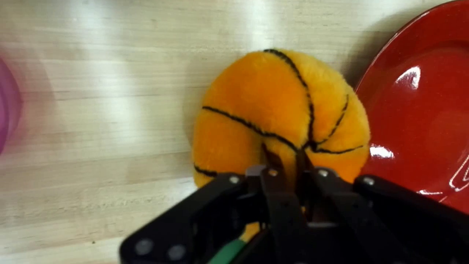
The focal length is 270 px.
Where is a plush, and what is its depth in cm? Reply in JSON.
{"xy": [282, 105], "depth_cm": 15.1}
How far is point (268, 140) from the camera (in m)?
0.152
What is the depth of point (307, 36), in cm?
24.2
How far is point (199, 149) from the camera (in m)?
0.172
